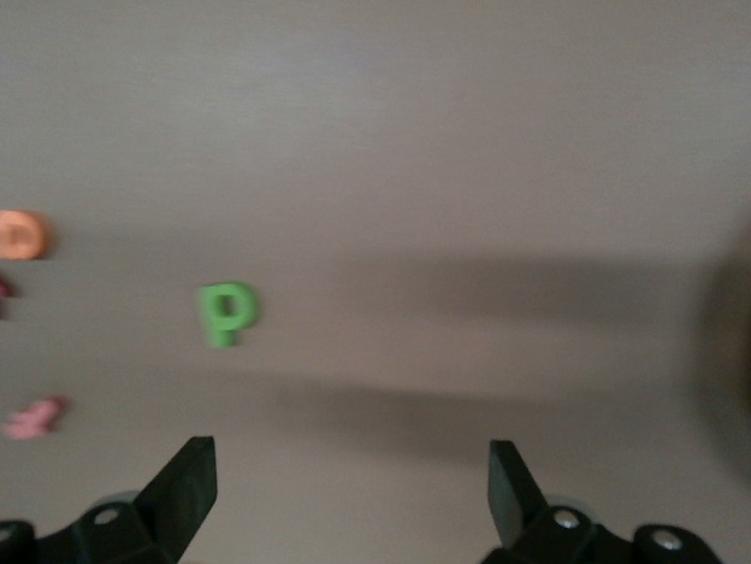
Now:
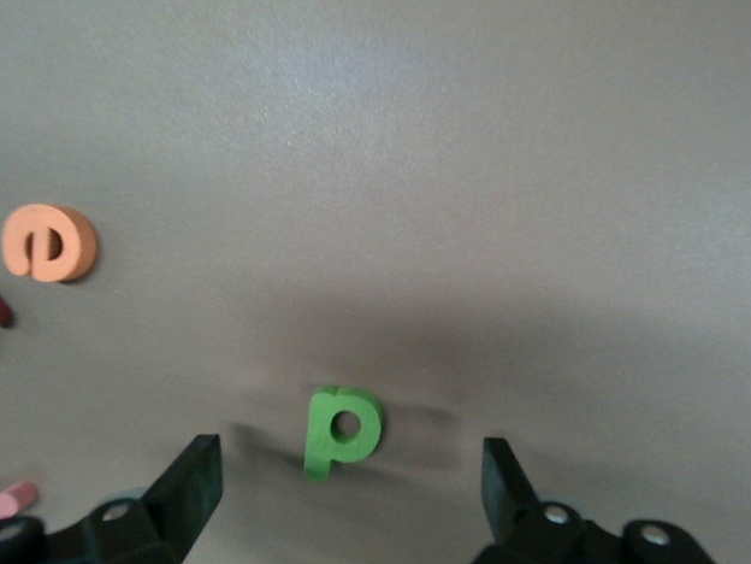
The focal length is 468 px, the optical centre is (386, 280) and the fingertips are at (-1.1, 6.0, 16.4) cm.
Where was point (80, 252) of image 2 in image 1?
[37, 236]
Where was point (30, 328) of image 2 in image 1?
[27, 293]
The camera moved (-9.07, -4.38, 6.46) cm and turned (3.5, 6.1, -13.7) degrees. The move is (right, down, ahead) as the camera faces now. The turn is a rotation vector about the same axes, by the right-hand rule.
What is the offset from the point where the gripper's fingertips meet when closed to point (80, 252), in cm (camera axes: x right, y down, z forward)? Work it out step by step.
In image 1: (37, 236)
Lens distortion: small
With the camera's turn undone = (37, 236) rotated by (-3.5, -6.1, 13.7) degrees = (-24, 168)
Disparity in x = -24 - 80 = -104 px
Pixels from centre = -24 - 386 = -410 px
Depth = (focal length * move right - pixels from centre * move ahead) / disparity = (468 * (-9.07) - (-410) * 6.46) / (-104) = (-4244.76 - (-2648.6)) / (-104) = -1596.16 / (-104) = 15.3 cm
Right of the camera: about -10.2 cm
Down from the camera: about -0.9 cm
Offset = (right, down, depth) - fingertips = (-10.2, -0.9, 15.3) - (-1.1, 6.0, 16.4) = (-9.1, -6.9, -1.1) cm
Is that point where the fingertips would close? no
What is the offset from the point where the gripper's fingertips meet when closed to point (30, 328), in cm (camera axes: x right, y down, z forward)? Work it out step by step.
In image 1: (27, 293)
Lens distortion: small
With the camera's turn undone = (27, 293) rotated by (-3.5, -6.1, 13.7) degrees = (-54, 224)
Disparity in y = 224 - 328 = -104 px
Pixels from centre = 224 - 280 = -56 px
Depth = (focal length * move down - pixels from centre * move ahead) / disparity = (468 * (-4.38) - (-56) * 6.46) / (-104) = (-2049.84 - (-361.76)) / (-104) = -1688.08 / (-104) = 16.2 cm
Right of the camera: about -12.5 cm
Down from the camera: about 1.7 cm
Offset = (right, down, depth) - fingertips = (-12.5, 1.7, 16.2) - (-1.1, 6.0, 16.4) = (-11.4, -4.3, -0.2) cm
Is that point where the fingertips would close? no
